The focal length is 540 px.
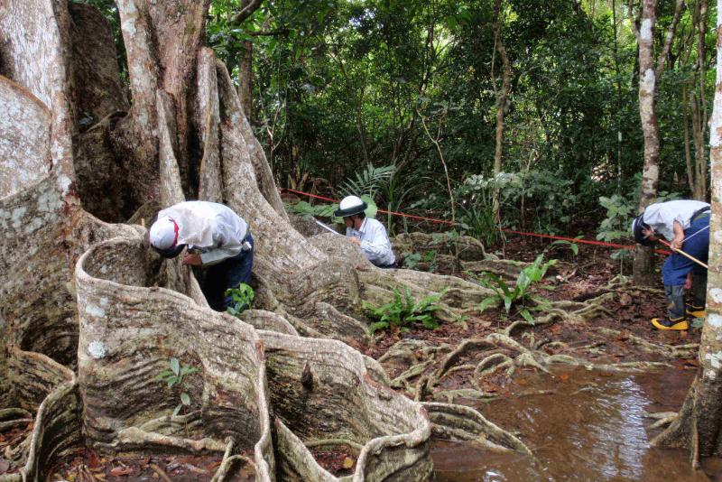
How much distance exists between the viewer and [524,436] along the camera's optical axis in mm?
3486

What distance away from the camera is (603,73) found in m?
9.70

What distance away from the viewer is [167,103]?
5.33 m

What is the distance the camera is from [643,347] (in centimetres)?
516

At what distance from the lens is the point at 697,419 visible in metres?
3.14

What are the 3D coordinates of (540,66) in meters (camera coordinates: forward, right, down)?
(9.63, 3.19, -3.11)

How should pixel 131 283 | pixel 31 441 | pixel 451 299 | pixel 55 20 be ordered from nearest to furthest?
pixel 31 441
pixel 131 283
pixel 55 20
pixel 451 299

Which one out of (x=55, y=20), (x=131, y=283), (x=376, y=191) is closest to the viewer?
(x=131, y=283)

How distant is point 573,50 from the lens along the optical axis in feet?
30.7

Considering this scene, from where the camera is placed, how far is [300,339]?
3205 millimetres

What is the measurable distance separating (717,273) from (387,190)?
843cm

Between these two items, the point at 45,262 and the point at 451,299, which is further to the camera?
the point at 451,299

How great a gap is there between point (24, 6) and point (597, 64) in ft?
28.2

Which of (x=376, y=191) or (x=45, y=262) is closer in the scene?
(x=45, y=262)

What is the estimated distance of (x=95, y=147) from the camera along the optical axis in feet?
16.9

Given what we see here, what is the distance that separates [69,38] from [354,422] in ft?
15.1

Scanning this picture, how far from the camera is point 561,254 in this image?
30.2 ft

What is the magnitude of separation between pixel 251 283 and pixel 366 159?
7.36 metres

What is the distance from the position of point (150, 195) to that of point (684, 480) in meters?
4.82

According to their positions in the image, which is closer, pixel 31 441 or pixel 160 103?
pixel 31 441

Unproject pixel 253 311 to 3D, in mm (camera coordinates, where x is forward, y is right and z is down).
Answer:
(4117, -820, 539)

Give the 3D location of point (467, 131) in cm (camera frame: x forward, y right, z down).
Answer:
(1073, 210, -217)

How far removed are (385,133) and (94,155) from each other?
26.7ft
